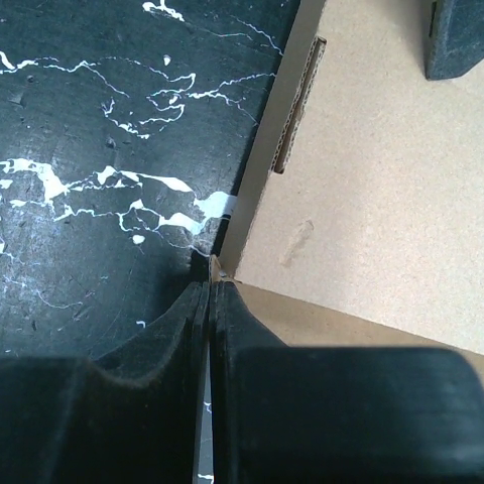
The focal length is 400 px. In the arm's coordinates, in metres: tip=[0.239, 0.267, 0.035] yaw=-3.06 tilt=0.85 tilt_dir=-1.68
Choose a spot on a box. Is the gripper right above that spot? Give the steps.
Box: pixel (401, 219)
Where the gripper would land: (209, 290)
Offset right in the image ~ 0.071 m
Offset up in the image ~ 0.027 m
Image right, in the arm's axes = (cos(yaw), sin(yaw)) = (cos(-3.06), sin(-3.06)) = (-0.997, -0.082)
Image up, in the arm's axes = (-sin(yaw), cos(yaw)) = (0.082, -0.997)
Move = offset right * image right + offset up * image up = 0.071 * (-0.997, -0.082) + 0.027 * (0.082, -0.997) = (-0.069, -0.033) m
New position = tip + move = (0.239, 0.267) + (-0.069, -0.033) = (0.170, 0.234) m
Distance to move = sqrt((-0.069)**2 + (-0.033)**2) = 0.076 m
Lined up (within 0.02 m)? 0.076 >= 0.02, so no
